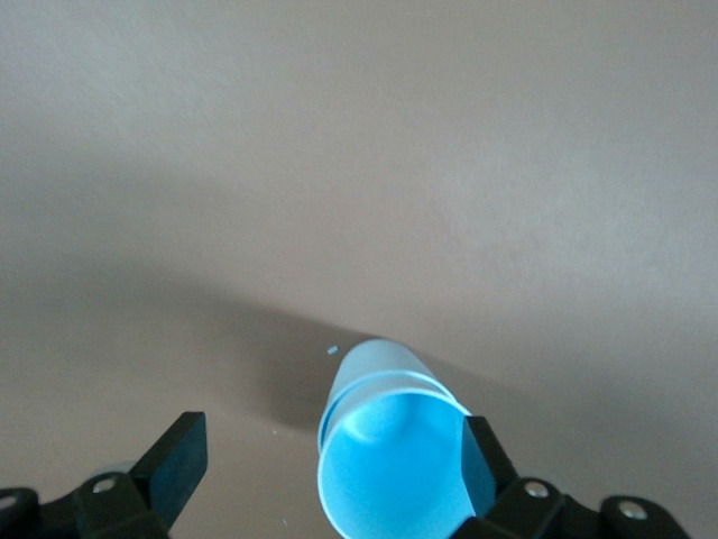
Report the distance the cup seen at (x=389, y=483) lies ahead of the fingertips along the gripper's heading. I'd say 6.8 centimetres.
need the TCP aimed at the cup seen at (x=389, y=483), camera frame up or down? The gripper should go down.
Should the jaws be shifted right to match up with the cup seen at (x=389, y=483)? yes
